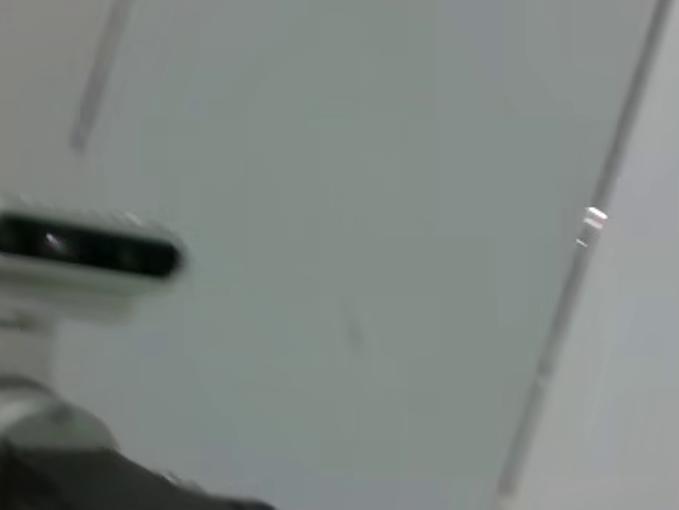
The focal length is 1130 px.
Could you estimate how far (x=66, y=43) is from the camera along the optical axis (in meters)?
0.736

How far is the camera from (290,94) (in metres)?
0.777

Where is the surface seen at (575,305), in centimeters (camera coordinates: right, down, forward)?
(17.0, 3.6, 81.3)

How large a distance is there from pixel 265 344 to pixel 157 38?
21.5 cm

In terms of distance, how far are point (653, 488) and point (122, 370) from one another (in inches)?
14.01

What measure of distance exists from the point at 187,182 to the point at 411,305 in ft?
0.592

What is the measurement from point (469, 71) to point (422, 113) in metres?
0.045

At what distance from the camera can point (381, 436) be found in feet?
2.619

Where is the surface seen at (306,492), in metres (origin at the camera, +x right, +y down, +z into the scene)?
(-0.023, 0.166, 0.783)

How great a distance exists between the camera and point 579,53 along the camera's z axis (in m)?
0.832

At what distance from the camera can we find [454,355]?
0.813m

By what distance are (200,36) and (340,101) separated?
0.104 m

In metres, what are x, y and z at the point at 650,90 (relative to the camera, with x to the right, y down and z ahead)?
(0.220, -0.116, 0.817)

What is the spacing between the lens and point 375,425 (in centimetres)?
79.7

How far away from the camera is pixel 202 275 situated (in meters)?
0.760

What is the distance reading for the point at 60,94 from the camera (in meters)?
0.734

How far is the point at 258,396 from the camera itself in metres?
0.772

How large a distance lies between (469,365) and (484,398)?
27 mm
